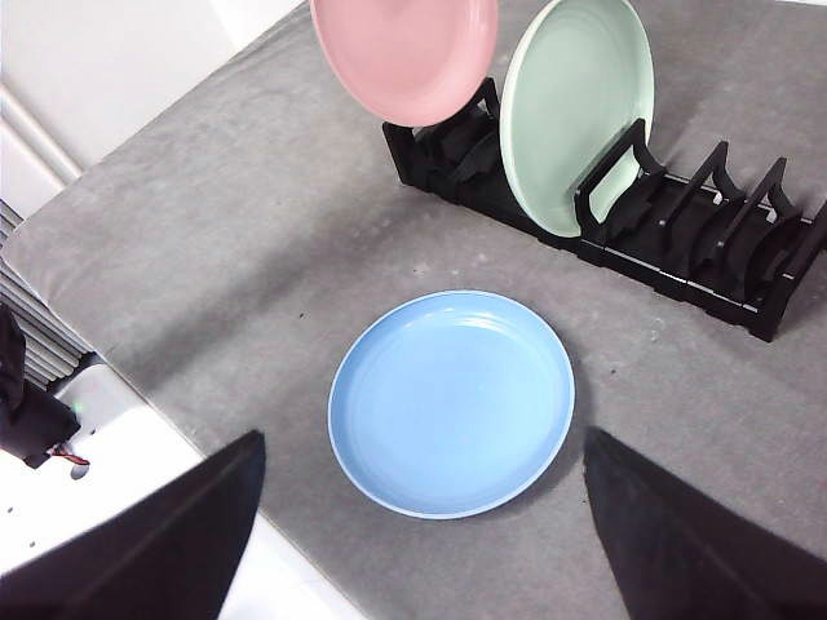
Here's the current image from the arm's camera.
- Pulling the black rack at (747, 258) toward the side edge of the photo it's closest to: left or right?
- right
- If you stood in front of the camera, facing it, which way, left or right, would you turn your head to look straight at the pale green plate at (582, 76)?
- left
